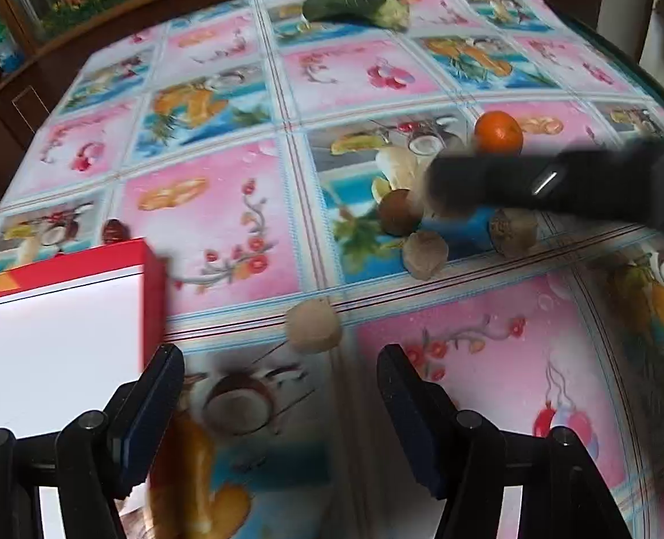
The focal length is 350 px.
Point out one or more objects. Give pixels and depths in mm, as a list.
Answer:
- tray (153,282): 166 mm

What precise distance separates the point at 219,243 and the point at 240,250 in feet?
0.048

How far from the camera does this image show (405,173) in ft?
0.708

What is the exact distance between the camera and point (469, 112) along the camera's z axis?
24.5cm

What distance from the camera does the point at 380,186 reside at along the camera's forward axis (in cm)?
21.2

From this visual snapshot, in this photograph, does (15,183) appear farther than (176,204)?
Yes

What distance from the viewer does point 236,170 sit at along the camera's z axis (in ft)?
0.753

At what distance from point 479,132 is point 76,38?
134.4 cm

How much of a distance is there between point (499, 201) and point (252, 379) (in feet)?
0.419

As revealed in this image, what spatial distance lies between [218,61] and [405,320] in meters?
0.346

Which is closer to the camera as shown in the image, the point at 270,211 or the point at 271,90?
the point at 270,211

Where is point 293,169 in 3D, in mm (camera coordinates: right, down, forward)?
(-24, -66, 226)

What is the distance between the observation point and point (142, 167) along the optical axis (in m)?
0.246

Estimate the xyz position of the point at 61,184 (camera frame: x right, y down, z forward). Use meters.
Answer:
(-0.247, -0.078, 0.248)

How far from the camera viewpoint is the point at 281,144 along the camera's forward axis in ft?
0.786

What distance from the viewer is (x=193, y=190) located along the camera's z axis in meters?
0.225

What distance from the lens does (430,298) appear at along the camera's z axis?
0.564 ft

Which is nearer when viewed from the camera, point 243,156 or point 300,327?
point 300,327
